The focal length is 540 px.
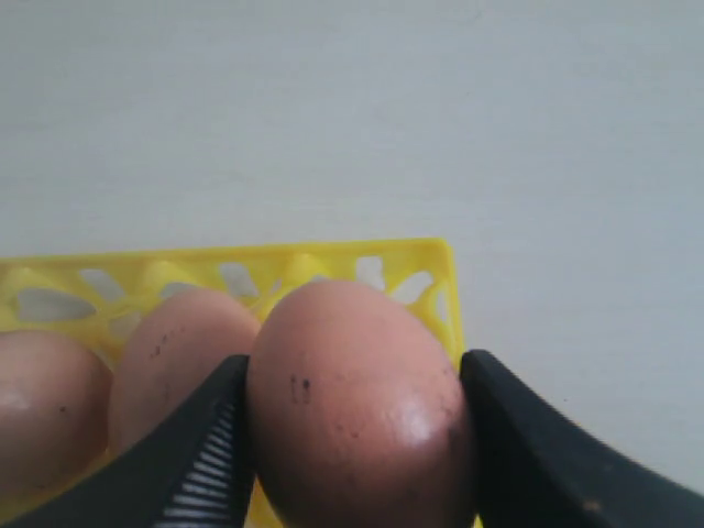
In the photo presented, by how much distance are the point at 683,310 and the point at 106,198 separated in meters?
0.227

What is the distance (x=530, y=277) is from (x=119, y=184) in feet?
0.557

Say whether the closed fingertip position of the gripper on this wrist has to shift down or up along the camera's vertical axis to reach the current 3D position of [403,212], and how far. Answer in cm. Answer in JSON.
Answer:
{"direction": "up", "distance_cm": 4.6}

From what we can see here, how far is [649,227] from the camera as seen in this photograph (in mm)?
210

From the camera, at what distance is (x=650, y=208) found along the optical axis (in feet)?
0.698

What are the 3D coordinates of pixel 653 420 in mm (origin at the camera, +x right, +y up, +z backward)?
(103, -60, -185)

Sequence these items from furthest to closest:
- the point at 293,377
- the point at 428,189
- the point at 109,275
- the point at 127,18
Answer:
the point at 127,18 → the point at 428,189 → the point at 109,275 → the point at 293,377

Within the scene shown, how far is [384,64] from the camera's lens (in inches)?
9.59

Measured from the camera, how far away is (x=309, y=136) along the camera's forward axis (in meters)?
0.232

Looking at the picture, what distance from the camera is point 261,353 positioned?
0.100 meters

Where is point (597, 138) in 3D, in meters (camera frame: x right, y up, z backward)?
(0.102, 0.043, -0.225)

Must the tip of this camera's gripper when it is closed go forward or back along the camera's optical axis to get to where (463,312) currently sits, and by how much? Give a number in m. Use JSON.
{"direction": "forward", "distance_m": 0.081}

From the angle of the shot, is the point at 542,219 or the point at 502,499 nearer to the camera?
the point at 502,499

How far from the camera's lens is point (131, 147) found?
0.234 meters

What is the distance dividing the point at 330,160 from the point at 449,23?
88mm

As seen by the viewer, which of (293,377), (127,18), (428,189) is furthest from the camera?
(127,18)

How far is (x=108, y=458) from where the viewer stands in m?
0.146

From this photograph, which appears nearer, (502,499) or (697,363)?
(502,499)

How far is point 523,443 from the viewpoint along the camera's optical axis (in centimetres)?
8.1

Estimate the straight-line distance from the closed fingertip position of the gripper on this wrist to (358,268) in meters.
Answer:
0.074

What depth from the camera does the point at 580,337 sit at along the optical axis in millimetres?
196

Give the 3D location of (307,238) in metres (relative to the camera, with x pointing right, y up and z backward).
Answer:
(-0.017, 0.002, -0.215)

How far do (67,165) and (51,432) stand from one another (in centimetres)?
13.6

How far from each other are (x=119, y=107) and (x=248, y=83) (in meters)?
0.058

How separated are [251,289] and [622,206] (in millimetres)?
146

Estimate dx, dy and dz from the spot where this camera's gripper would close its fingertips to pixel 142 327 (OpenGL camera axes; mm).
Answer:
(-52, 13, -13)

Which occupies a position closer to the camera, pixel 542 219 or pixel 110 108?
pixel 542 219
